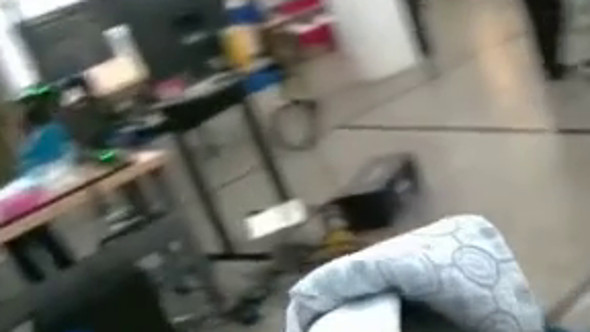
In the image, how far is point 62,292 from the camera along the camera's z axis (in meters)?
2.615

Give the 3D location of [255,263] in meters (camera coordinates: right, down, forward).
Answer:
(-0.200, 0.493, 3.335)

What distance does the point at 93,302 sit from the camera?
258.4cm

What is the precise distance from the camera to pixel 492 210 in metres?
3.033

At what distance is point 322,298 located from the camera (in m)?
0.101

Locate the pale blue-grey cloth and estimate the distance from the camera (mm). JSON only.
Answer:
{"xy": [451, 267], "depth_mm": 101}

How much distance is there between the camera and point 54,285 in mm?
2650

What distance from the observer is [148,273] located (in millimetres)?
2709

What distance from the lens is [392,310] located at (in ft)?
0.316

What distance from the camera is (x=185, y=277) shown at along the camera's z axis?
3.119 metres

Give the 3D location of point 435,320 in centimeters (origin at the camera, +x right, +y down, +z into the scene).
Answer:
(2.0, 2.2, 9.3)
